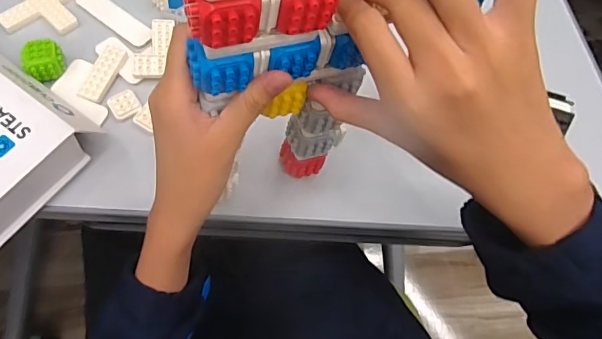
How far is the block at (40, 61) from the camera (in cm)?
45.1
